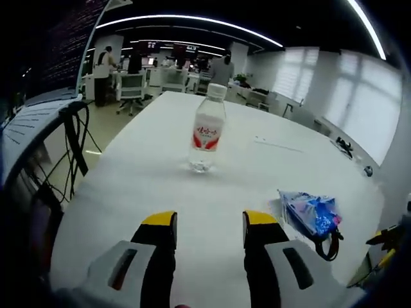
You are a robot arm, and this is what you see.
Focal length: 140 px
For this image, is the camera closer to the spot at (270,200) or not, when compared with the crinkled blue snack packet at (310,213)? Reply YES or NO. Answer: NO
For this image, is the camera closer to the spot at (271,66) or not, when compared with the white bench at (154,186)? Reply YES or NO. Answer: NO
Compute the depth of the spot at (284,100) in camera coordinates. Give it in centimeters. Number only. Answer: 325.1
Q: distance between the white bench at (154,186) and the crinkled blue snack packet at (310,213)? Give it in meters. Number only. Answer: 0.295
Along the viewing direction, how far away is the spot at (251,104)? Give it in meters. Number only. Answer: 3.182
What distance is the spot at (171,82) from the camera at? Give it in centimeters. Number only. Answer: 221.0
